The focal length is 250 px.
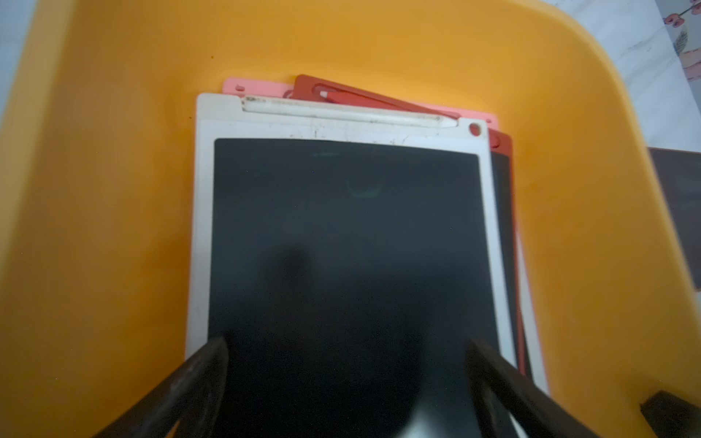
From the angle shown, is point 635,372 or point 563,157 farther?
point 563,157

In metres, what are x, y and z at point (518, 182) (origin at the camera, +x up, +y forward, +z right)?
(0.020, 0.170, 0.119)

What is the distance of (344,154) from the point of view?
119 millimetres

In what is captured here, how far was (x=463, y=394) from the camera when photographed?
0.12m

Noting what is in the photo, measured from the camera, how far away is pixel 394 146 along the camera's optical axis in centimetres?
12.7

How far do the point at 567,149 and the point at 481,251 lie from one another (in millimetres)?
81

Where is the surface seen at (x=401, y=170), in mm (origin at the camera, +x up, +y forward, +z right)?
(21, 126, 28)

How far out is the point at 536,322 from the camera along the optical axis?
0.512ft

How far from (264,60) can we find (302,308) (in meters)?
0.13

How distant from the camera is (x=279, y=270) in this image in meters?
0.10

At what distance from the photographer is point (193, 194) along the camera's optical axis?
0.325ft

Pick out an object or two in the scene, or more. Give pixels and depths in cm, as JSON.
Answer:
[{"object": "white stylus", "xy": [349, 113], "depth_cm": 12.2}, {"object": "pink tablet", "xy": [257, 85], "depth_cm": 14.4}, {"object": "white writing tablet", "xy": [341, 227], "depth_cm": 11.4}]

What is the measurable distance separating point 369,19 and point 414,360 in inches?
6.27

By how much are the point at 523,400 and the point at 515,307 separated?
0.256 feet

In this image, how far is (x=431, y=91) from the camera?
0.16 meters

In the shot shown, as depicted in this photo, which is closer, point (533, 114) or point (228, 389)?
point (228, 389)

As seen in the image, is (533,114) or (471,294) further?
(533,114)

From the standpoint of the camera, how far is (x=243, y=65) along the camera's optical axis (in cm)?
13.9
